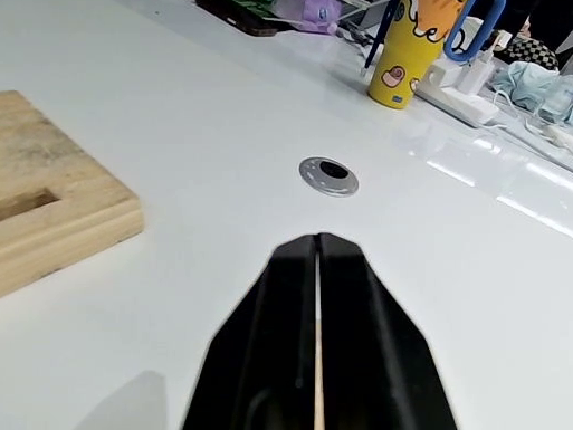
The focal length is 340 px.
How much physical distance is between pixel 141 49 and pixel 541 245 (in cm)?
48.2

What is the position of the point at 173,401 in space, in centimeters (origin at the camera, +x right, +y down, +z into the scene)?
(-4.7, 7.9, 14.2)

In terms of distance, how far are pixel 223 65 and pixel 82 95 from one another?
7.66 inches

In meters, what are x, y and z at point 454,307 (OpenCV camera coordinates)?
(0.117, 0.065, 0.228)

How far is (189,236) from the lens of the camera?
0.21 meters

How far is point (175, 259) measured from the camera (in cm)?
19.7

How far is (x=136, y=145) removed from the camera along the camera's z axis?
0.27m

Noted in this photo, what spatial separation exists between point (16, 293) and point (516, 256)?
0.36m

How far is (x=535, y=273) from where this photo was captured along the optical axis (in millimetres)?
286

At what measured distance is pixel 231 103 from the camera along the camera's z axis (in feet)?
1.22

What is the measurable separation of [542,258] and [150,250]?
0.34 metres

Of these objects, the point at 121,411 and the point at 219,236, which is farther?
the point at 219,236

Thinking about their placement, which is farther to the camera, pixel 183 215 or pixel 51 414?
pixel 183 215

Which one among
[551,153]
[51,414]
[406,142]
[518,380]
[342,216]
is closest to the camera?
[51,414]

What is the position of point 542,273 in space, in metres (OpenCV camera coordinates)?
(0.229, 0.052, 0.289)

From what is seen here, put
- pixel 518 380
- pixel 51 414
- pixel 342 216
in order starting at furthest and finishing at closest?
1. pixel 342 216
2. pixel 518 380
3. pixel 51 414

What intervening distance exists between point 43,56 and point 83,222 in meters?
0.26

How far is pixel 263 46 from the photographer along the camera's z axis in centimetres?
56.2

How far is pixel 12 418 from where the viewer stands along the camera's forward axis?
126mm

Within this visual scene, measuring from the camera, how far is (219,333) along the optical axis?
0.227 feet

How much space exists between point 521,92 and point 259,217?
82.7 cm

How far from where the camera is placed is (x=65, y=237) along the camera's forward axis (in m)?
0.17
